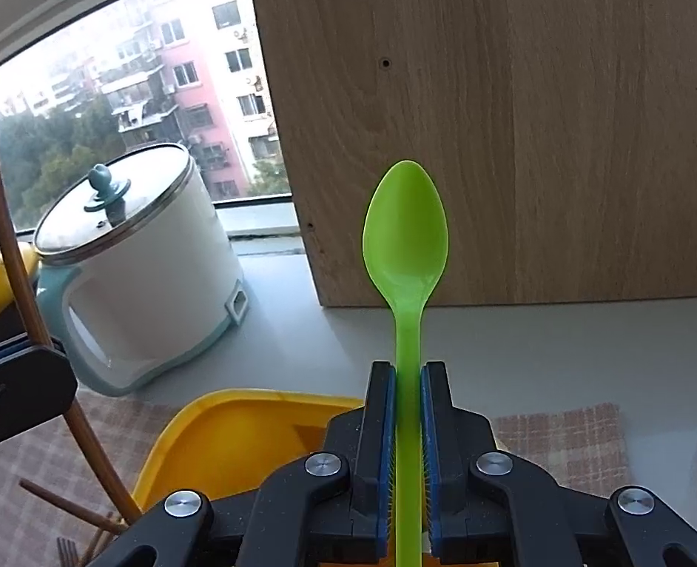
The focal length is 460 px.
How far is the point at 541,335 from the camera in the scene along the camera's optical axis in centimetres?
33.8

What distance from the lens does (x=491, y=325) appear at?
35.9 centimetres

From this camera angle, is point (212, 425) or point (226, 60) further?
point (226, 60)

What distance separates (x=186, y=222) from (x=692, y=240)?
411mm

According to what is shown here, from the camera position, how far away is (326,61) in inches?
11.26

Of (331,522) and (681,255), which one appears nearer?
(331,522)

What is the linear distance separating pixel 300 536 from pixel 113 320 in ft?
1.069

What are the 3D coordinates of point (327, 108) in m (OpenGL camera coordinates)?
(-0.017, 0.123, -0.307)

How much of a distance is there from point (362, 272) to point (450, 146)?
13.2cm

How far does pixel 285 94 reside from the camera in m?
0.308

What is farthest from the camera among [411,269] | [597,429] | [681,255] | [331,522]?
[681,255]

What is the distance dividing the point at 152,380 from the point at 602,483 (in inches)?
14.81

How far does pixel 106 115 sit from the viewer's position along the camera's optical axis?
0.489 meters

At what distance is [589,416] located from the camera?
10.62 inches

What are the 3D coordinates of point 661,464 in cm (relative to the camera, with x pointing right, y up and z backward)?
(20.1, -12.5, -23.2)

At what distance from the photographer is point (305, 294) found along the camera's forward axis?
17.17 inches

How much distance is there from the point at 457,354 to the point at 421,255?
231mm

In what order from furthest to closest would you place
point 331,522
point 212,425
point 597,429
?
point 597,429
point 212,425
point 331,522

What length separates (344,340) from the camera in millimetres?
383

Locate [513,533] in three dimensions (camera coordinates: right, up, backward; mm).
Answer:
(25, -40, -61)

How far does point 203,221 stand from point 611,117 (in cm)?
32.8

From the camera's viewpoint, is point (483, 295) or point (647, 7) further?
point (483, 295)

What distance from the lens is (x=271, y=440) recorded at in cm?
20.4
